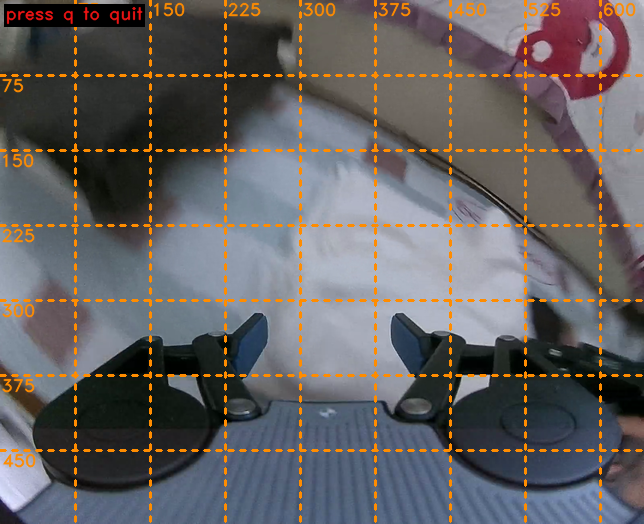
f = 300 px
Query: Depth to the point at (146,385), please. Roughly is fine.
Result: about 6 cm
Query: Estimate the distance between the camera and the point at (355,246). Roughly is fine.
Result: about 29 cm
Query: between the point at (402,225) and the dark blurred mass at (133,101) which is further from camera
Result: the point at (402,225)
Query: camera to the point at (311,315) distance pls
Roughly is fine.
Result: about 25 cm
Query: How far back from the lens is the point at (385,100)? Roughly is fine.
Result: about 45 cm
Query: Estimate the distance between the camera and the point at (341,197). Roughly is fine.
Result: about 31 cm
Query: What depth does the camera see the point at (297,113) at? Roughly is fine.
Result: about 41 cm
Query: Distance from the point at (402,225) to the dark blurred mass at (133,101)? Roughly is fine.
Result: about 28 cm
